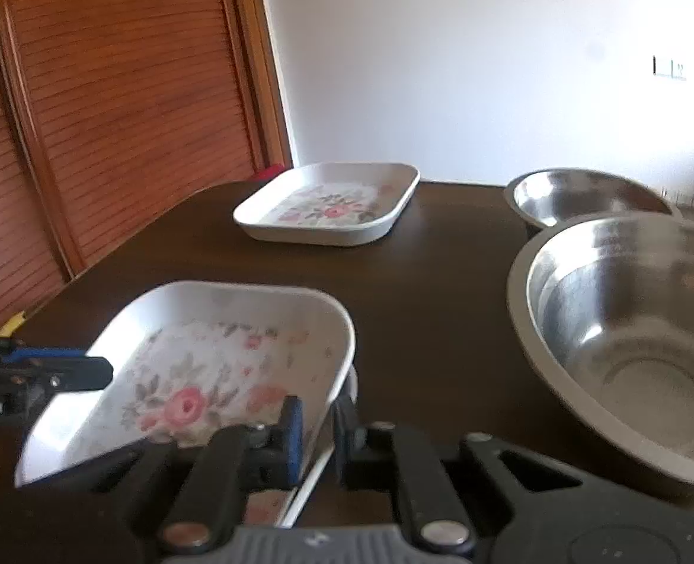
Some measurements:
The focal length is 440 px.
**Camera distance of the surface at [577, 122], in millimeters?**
1637 millimeters.

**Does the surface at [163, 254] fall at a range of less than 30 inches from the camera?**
Yes.

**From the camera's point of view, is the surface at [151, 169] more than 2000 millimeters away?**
No.

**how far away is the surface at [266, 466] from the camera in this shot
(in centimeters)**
8.5 centimeters.

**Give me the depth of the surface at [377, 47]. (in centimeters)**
185.5 centimeters.

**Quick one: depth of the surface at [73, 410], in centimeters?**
16.8 centimeters.

